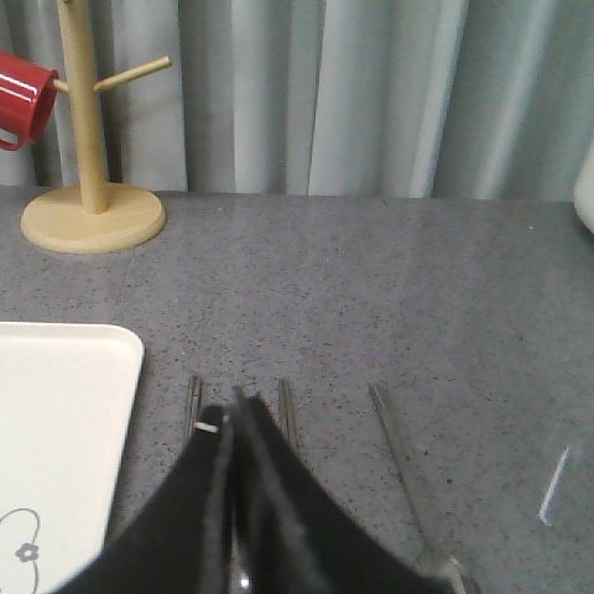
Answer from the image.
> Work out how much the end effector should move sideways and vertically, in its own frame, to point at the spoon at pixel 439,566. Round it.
Shift 11 cm right and 18 cm down.
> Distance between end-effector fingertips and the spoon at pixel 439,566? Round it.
That's about 27 cm.
